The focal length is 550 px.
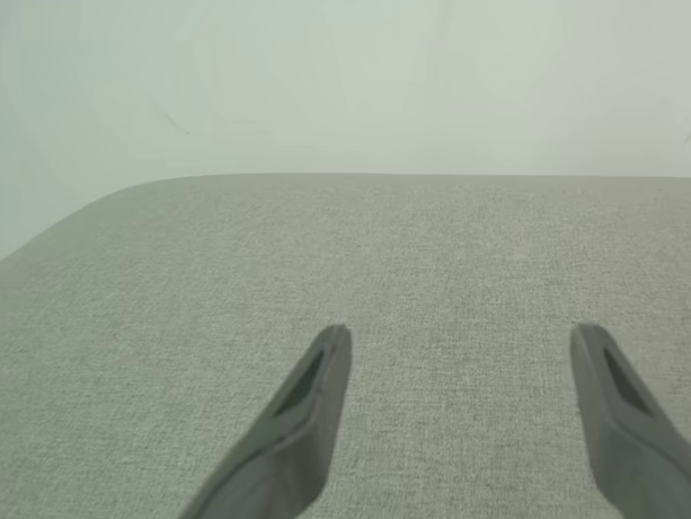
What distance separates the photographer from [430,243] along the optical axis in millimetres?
361

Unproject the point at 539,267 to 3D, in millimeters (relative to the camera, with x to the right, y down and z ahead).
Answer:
(116, 4, 316)

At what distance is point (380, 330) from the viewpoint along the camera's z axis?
0.943ft

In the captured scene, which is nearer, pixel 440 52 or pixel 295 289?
pixel 295 289

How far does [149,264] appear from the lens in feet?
1.289

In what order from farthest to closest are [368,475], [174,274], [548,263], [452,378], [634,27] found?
[634,27] > [174,274] > [548,263] > [452,378] > [368,475]

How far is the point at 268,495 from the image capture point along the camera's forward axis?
72mm

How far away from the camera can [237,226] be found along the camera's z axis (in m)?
0.431

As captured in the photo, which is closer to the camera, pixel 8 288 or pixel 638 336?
pixel 638 336

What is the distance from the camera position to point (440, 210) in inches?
16.16

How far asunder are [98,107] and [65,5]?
4.12 inches

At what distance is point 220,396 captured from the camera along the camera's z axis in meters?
0.265

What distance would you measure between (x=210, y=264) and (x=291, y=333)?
0.347 feet

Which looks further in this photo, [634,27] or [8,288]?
[634,27]

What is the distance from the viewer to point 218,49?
646 mm

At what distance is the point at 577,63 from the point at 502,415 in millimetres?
485

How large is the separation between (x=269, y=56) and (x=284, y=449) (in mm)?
615

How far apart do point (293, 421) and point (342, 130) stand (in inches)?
23.65

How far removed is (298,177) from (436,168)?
19.7 cm

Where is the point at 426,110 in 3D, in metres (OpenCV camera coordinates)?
(0.093, -0.168, 0.630)

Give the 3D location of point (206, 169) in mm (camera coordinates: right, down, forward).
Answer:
(-160, -104, 707)

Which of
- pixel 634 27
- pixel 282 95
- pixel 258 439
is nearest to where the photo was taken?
pixel 258 439

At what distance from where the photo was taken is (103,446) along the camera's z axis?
253 millimetres
